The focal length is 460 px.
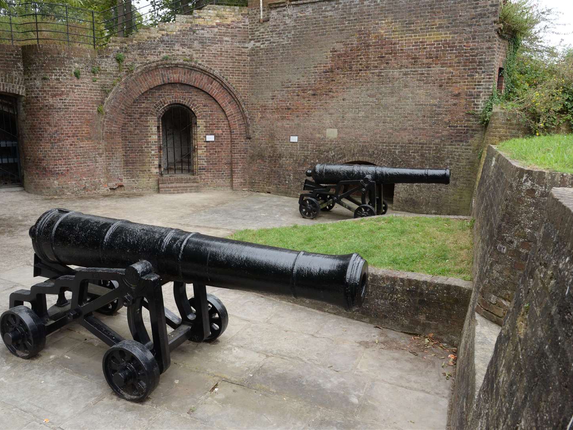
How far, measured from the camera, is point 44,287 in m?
4.04

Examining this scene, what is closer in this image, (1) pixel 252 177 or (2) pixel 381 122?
(2) pixel 381 122

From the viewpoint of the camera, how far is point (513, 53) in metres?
11.1

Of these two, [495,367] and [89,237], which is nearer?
[495,367]

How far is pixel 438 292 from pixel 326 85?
870 centimetres

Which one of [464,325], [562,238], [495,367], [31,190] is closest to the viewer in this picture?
[562,238]

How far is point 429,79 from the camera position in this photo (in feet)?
35.4

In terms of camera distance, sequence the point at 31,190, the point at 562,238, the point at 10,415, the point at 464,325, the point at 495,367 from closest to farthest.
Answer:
the point at 562,238 < the point at 495,367 < the point at 10,415 < the point at 464,325 < the point at 31,190

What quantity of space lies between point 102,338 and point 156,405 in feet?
2.67

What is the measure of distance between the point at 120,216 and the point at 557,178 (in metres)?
8.65

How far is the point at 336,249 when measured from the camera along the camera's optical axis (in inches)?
253

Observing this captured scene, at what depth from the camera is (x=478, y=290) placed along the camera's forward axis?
12.6 feet

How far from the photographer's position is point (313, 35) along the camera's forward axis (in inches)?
479

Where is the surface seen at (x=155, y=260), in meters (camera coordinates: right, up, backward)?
(-1.03, -0.36, -3.58)

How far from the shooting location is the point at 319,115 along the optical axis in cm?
1240

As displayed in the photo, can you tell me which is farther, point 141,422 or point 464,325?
point 464,325

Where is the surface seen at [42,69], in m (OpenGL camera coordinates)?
(-6.34, 3.79, -11.75)

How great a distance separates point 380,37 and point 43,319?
9.93 meters

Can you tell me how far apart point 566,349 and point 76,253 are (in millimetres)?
3667

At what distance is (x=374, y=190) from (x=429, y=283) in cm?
496

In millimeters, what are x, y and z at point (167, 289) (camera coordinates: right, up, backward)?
(-1552, -971, -5916)

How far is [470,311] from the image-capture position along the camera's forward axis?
13.1ft

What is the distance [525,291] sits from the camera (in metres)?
2.11
